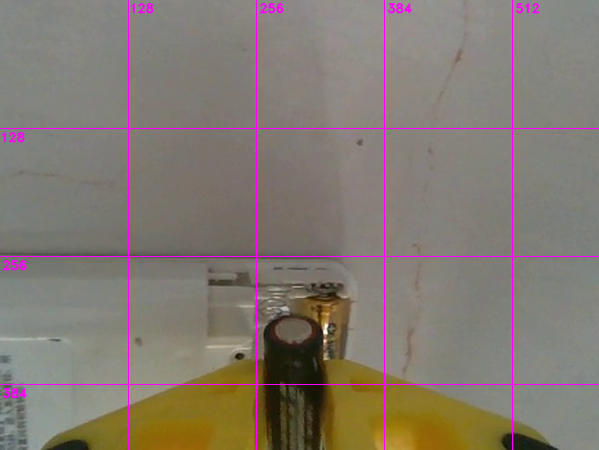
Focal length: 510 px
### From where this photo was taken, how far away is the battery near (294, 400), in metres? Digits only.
0.084

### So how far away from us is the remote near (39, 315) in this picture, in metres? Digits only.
0.098

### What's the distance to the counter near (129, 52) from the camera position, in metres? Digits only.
0.103

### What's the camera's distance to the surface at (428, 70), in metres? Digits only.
0.118

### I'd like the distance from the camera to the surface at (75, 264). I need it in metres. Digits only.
0.107

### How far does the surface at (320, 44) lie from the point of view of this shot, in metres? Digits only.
0.111

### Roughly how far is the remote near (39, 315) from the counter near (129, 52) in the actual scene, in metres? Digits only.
0.056

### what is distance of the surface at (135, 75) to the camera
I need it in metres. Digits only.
0.105

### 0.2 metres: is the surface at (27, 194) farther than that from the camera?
No.

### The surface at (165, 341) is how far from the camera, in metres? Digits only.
0.105

